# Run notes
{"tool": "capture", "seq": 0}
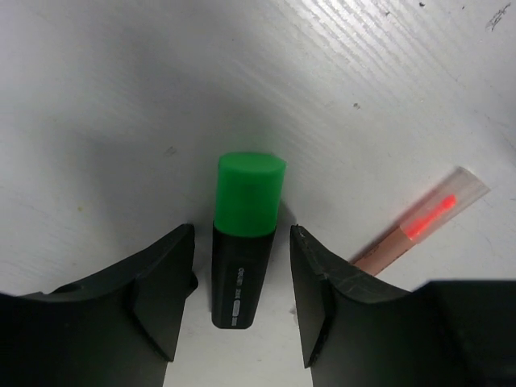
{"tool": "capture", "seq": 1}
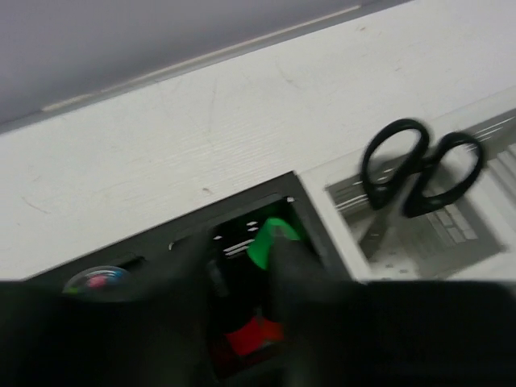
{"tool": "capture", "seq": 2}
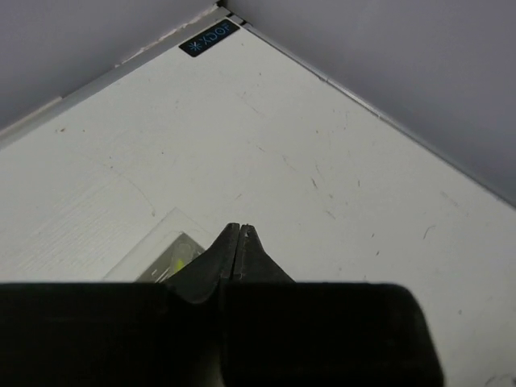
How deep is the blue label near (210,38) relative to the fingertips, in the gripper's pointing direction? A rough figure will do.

~42 cm.

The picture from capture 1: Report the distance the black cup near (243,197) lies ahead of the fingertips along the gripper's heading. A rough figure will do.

~4 cm.

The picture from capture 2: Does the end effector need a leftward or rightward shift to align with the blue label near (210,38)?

Left.

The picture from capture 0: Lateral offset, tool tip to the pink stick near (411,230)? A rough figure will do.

8 cm to the right.

